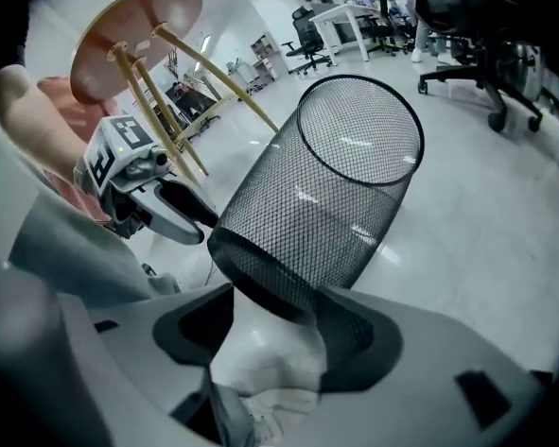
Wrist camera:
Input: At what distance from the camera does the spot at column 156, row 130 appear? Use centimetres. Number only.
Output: 32.3
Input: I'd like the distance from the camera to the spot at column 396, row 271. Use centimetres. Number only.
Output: 19.8
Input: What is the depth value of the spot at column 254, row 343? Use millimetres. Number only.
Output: 224
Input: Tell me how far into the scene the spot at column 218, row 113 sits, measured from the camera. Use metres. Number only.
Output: 3.169
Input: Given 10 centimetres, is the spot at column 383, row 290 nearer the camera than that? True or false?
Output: false
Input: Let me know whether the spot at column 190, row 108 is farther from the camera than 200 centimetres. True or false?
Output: true
